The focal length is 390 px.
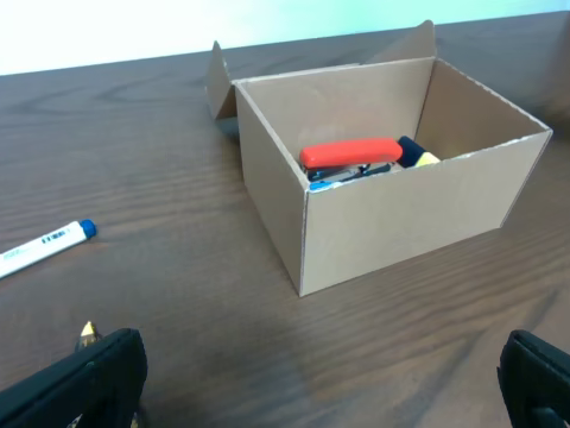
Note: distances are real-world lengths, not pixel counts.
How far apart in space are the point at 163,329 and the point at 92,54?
44.3 cm

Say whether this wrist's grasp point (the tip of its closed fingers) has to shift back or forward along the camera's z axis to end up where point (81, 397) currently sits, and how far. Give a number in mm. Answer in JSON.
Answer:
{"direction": "back", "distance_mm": 19}

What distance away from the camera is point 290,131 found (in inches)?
13.33

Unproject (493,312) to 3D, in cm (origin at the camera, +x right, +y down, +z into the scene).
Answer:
(14.9, 7.0, 26.2)

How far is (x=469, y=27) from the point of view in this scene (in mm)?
709

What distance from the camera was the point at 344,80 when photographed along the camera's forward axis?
1.065 ft

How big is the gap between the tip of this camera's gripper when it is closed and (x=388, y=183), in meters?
0.146

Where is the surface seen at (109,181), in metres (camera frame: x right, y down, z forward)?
(-0.158, -0.030, 0.364)

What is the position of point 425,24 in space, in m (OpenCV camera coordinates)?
(0.132, -0.179, 0.351)

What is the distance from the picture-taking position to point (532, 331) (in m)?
0.250

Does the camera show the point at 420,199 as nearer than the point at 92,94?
Yes

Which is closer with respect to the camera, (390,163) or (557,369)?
(557,369)

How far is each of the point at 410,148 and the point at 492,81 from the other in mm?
279

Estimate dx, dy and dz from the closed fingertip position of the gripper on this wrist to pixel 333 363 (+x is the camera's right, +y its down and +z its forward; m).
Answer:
(0.022, 0.059, 0.143)

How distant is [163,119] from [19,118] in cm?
15.0

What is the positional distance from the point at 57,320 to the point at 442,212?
0.269 metres

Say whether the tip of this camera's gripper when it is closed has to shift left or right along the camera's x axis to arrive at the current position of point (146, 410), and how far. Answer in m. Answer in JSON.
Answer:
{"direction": "left", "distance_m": 0.084}

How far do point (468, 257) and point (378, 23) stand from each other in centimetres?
53.2

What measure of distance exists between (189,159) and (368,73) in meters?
0.189

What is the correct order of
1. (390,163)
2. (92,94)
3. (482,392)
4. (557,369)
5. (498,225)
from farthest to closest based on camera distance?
(92,94), (390,163), (498,225), (482,392), (557,369)

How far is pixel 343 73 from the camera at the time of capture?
0.320 m

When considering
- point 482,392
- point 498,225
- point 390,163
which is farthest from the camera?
point 390,163

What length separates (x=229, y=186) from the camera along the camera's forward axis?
1.181 feet

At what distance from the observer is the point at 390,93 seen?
349 mm

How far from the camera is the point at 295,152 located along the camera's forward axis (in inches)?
14.06

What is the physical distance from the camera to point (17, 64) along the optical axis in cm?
51.4
